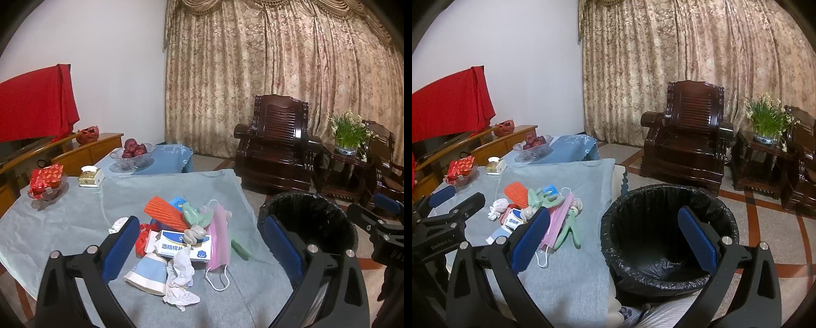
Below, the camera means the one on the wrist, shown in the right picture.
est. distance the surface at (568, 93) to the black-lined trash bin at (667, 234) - 2483 mm
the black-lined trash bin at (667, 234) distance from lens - 473 mm
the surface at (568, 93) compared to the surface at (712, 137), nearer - The surface at (712, 137)
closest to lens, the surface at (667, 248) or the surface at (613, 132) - The surface at (667, 248)
